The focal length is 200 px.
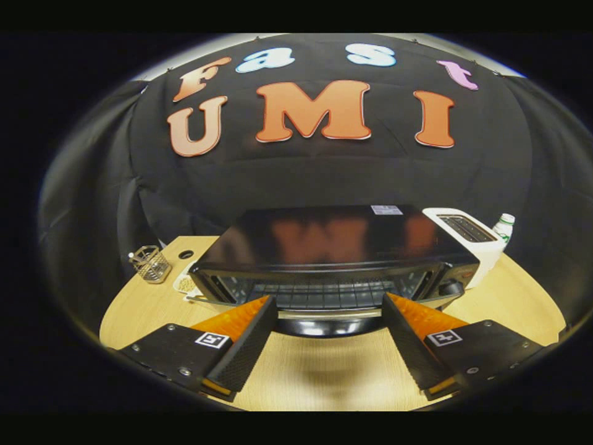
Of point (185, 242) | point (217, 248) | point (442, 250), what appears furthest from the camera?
point (185, 242)

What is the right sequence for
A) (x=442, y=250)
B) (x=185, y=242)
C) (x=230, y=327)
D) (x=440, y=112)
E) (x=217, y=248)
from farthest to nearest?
(x=185, y=242)
(x=440, y=112)
(x=217, y=248)
(x=442, y=250)
(x=230, y=327)

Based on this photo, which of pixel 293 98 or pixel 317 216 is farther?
pixel 293 98

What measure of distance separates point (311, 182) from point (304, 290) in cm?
44.1

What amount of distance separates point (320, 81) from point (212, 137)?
17.91 inches

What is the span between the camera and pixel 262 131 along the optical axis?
63.6cm

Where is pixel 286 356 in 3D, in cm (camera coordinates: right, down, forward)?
(-2.9, 25.2, 26.4)

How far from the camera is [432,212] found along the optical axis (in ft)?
1.32

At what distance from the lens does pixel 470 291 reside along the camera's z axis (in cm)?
31.5

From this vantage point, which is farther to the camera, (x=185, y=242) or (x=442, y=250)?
(x=185, y=242)

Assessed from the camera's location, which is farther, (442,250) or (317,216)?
(317,216)

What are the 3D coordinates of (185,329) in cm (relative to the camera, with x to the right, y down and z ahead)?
(-6.4, 6.3, 8.2)

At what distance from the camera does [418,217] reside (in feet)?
1.00

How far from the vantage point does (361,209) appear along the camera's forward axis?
0.36m

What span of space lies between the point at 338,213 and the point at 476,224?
1.057ft

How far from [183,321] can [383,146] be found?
2.628ft

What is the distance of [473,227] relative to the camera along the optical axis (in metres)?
0.32

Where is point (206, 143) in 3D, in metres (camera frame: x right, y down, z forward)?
(-0.372, -0.354, 0.689)

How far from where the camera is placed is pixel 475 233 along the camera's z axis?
297mm

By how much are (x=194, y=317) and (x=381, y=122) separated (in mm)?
816

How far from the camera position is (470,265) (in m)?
0.17

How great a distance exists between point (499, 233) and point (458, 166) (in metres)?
0.40

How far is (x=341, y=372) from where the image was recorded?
0.22 m
